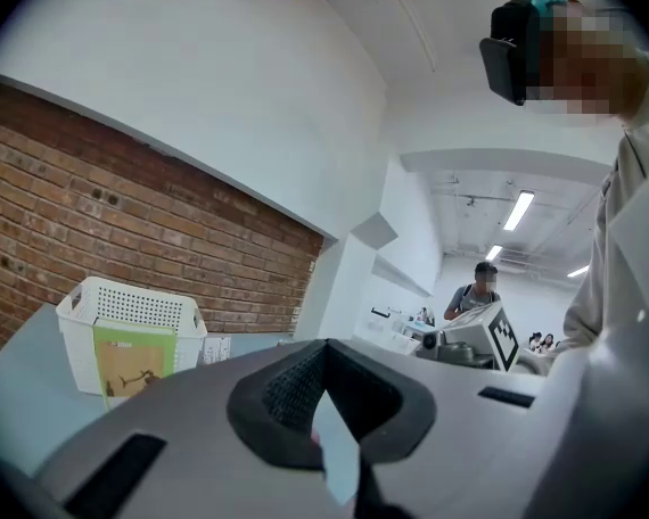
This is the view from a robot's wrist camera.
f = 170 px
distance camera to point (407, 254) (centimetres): 201.8
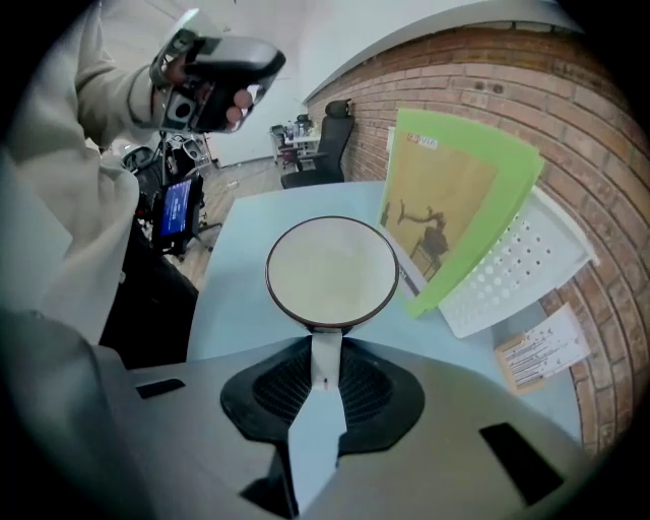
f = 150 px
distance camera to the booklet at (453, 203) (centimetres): 11.1
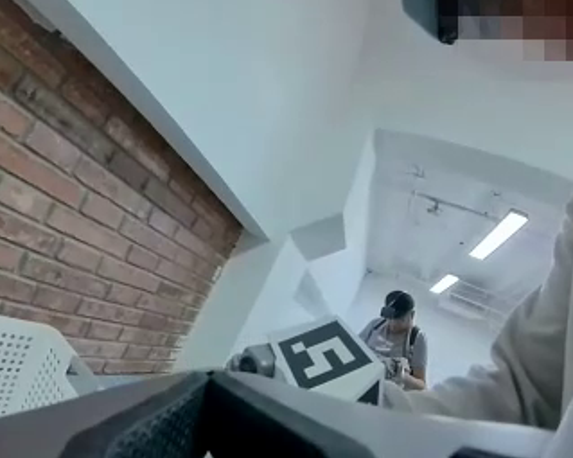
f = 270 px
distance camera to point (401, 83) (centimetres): 134.4
